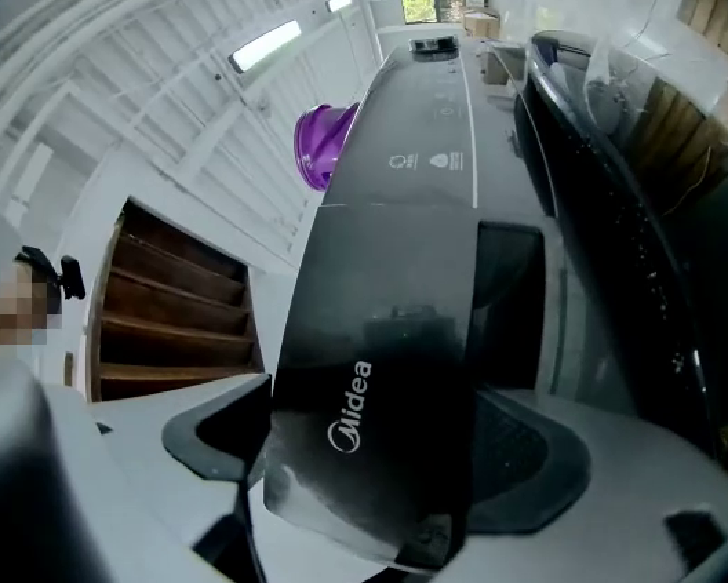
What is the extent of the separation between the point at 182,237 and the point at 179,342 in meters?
0.823

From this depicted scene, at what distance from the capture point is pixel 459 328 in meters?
0.088

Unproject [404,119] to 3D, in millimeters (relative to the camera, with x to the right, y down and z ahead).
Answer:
(29, -123, 121)

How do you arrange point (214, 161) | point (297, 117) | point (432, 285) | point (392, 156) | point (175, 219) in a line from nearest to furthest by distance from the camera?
point (432, 285) < point (392, 156) < point (175, 219) < point (214, 161) < point (297, 117)

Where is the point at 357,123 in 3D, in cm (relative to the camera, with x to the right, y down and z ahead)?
(-0.5, -12.7, 13.0)

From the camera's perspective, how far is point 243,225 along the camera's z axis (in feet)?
5.430

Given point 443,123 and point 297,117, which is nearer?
point 443,123

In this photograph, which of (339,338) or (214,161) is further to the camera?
(214,161)

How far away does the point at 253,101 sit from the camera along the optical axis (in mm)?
1293

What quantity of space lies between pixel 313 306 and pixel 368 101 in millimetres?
171

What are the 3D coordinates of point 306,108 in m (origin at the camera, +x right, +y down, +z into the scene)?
(-0.807, -2.540, 2.250)

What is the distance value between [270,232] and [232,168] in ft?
2.745

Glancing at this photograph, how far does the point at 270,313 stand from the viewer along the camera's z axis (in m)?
1.796

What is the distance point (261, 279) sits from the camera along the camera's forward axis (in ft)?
6.395

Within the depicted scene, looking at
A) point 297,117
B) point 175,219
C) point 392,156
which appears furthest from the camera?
point 297,117

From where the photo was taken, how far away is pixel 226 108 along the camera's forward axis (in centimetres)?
120.7

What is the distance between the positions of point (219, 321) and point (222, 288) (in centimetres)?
30.2

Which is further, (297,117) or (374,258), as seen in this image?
(297,117)

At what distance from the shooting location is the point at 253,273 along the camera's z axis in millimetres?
1957

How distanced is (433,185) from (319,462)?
0.162 m

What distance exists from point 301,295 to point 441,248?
7.6 cm

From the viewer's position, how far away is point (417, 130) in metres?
0.116

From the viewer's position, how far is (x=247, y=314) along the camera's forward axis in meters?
1.734
